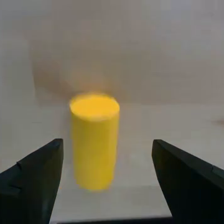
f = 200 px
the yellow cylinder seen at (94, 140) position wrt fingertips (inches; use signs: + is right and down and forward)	(-0.4, 0.0, 0.4)
